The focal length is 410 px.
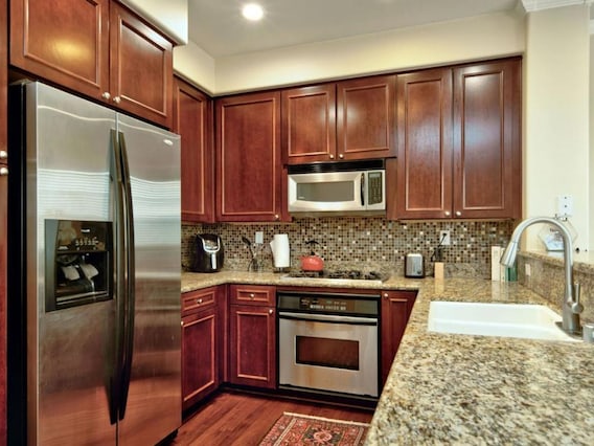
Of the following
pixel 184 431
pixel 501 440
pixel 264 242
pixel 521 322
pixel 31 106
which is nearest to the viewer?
pixel 501 440

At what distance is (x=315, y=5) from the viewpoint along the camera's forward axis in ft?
8.33

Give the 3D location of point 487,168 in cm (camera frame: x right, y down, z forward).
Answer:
(128, -37, 274)

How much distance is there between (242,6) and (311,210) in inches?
56.6

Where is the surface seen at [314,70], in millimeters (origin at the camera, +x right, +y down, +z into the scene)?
(129, -1139, 3061)

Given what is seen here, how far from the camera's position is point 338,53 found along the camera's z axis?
9.85 feet

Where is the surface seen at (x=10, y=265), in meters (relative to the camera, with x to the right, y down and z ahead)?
(-1.03, 0.15, 1.47)

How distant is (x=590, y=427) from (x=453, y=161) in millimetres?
2324

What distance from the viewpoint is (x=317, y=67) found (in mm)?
3051

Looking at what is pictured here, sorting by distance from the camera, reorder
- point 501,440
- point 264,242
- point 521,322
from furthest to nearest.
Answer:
point 264,242 > point 521,322 > point 501,440

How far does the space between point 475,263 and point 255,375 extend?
1796 millimetres

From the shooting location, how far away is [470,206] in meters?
2.77

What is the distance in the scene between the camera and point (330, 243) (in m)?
3.37

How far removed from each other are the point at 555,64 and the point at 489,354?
7.21ft

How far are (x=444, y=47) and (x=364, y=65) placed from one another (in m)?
0.55

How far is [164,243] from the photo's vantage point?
2084 mm

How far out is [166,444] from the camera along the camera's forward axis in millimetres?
2260

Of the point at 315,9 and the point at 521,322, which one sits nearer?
the point at 521,322

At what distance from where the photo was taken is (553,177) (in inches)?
98.3

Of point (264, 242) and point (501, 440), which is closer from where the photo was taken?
point (501, 440)

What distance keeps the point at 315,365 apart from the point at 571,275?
1847 millimetres

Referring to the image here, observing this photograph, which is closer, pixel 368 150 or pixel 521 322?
pixel 521 322

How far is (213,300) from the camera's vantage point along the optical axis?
2.86 m
